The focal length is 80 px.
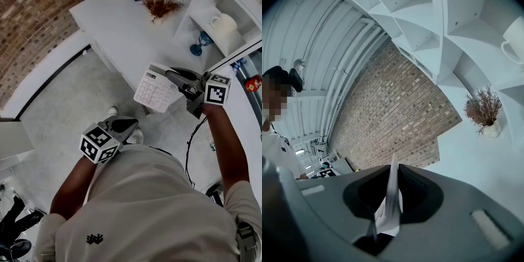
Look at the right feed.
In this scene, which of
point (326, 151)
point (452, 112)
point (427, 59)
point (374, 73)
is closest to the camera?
point (427, 59)

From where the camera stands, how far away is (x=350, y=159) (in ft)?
7.45

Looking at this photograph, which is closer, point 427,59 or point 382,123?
point 427,59

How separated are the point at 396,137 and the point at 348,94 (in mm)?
1521

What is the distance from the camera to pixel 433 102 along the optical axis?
898 millimetres

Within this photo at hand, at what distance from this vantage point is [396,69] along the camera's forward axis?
99.1cm

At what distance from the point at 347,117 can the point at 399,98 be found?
1.46 metres

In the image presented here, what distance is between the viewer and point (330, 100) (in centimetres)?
147.6

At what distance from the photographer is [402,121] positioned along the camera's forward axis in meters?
1.17

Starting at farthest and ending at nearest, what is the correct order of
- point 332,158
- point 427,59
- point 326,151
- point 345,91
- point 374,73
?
point 326,151
point 332,158
point 345,91
point 374,73
point 427,59

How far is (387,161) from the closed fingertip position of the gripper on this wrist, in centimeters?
153.0

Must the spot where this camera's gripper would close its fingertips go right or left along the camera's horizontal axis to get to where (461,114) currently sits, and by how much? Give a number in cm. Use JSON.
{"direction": "right", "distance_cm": 75.4}

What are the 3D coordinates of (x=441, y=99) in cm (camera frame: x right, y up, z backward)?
(62.3, 40.7, -83.8)

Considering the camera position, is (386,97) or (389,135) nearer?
(386,97)

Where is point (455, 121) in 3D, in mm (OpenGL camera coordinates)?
(803, 118, -828)

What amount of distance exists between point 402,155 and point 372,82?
141.1 centimetres

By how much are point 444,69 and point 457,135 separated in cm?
56.2

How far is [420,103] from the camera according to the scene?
98.0 centimetres

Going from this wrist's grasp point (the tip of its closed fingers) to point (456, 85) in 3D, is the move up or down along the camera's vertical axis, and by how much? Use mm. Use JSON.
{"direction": "up", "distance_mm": 541}

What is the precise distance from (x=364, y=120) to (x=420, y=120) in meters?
1.10

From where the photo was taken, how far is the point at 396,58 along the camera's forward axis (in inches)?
36.70

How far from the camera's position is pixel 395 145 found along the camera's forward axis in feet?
4.40

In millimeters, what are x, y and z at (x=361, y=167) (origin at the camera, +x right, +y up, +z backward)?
(-907, -1072, -2072)

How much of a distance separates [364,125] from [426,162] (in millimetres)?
1382

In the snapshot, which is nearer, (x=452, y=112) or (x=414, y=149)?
(x=452, y=112)

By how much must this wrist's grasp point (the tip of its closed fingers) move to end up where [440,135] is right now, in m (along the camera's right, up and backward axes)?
(0.587, -0.007, -0.742)

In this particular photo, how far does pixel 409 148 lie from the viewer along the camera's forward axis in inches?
48.59
